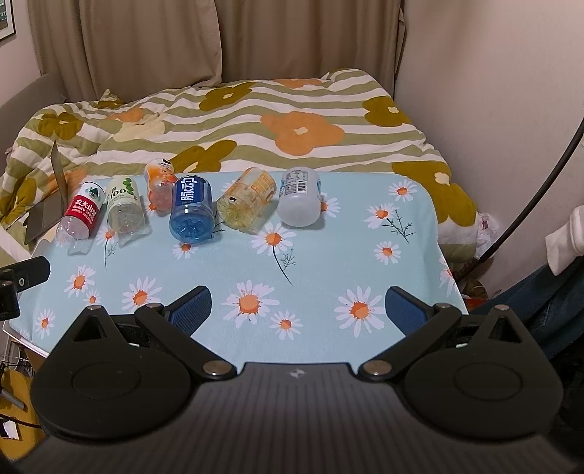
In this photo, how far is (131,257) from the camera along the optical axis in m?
0.355

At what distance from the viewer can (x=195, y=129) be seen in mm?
964

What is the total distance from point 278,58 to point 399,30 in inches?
26.60

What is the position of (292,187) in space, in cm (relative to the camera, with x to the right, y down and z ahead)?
(-0.3, -4.9, 36.7)

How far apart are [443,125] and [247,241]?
0.964 m

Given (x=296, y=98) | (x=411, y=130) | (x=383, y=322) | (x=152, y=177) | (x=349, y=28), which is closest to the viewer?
(x=383, y=322)

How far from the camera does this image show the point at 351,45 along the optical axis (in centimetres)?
129.0

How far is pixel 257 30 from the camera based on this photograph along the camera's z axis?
1.169 m

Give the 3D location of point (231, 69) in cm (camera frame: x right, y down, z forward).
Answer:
(-34.4, -84.3, 128.1)

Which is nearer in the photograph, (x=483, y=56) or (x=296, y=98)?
(x=483, y=56)

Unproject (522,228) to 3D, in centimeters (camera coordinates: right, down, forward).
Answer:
(64.3, 1.1, 57.1)

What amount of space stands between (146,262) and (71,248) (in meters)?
0.183

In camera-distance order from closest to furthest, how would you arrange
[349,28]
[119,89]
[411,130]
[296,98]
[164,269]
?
[164,269], [411,130], [296,98], [349,28], [119,89]

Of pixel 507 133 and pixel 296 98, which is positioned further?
pixel 296 98

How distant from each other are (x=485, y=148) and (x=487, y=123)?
0.273 ft

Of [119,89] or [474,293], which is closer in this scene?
[474,293]

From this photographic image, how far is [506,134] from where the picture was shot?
1.969 feet

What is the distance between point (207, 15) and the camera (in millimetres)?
959

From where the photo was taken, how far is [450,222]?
51.2cm

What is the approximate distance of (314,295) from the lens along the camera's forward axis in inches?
12.69

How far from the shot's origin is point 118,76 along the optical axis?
1225 millimetres

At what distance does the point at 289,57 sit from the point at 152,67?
788 mm

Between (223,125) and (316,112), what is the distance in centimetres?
35.5
